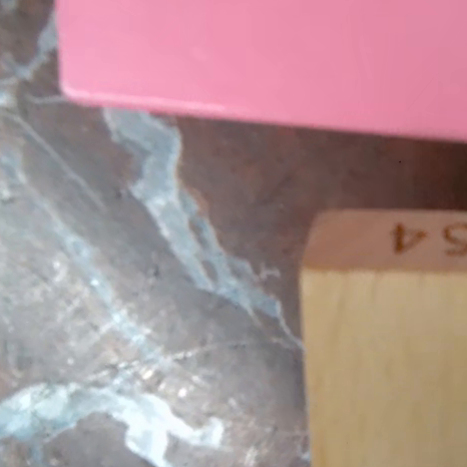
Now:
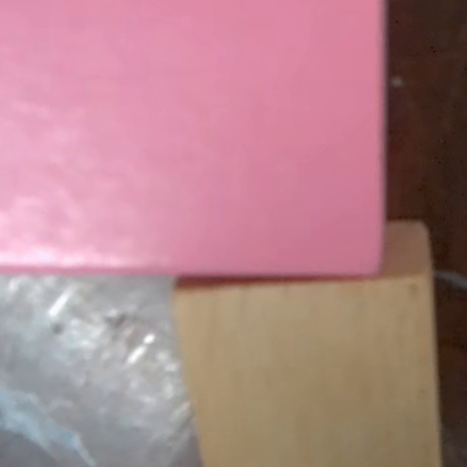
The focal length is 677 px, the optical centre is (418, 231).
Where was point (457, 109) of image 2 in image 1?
out of view
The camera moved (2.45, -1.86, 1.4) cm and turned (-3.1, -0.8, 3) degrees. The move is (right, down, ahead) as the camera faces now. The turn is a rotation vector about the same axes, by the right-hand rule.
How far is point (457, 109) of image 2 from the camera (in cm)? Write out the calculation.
Match in image 1: out of view, so can't triangulate
Estimated depth: about 7.2 cm
